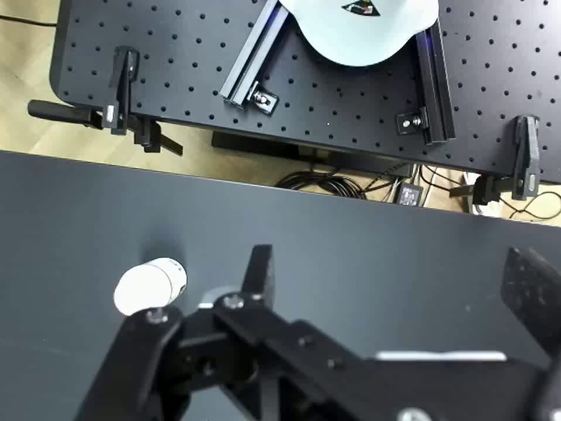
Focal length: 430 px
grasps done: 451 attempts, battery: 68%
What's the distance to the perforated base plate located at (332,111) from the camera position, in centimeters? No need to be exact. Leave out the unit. 54
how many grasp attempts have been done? 451 grasp attempts have been done.
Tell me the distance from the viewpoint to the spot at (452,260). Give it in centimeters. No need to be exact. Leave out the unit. 54
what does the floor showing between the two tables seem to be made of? it looks like light wood or a wood-look laminate.
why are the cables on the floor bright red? they aren't red, they're mostly black
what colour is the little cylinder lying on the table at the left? white
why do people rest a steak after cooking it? resting helps the meat hold on to its juices when you cut it.
